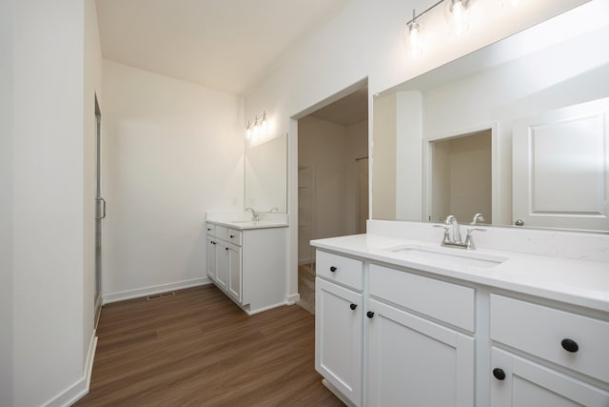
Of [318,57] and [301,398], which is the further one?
[318,57]

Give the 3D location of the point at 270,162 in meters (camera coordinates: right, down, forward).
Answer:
(-0.42, -0.51, 3.03)

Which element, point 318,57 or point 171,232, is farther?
point 171,232

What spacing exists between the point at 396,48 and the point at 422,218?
1125 mm

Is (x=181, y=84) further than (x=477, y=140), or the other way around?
(x=181, y=84)

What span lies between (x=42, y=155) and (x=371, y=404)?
2.01 m

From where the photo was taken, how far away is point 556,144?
1.03 metres

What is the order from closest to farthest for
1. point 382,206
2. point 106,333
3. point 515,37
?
point 515,37, point 382,206, point 106,333

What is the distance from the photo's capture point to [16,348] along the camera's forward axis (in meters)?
1.18

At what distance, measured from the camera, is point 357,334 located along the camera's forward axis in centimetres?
119

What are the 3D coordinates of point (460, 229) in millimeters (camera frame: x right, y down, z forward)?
(836, 138, 1318)

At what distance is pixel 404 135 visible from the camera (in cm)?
160

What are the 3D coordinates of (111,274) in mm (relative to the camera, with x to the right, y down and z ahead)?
(-2172, 794, 2766)

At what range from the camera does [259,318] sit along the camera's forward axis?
235 centimetres

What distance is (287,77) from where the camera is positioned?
2.70m

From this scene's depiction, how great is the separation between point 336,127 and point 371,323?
13.5 feet

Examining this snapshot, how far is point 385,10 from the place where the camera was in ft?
5.47

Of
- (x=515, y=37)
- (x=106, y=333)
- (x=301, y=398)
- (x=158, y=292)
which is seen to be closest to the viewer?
(x=515, y=37)

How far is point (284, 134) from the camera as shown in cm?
276

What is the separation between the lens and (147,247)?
297cm

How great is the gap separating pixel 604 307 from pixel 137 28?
10.9 ft

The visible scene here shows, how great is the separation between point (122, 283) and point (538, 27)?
155 inches

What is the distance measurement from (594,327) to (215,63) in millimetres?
3375
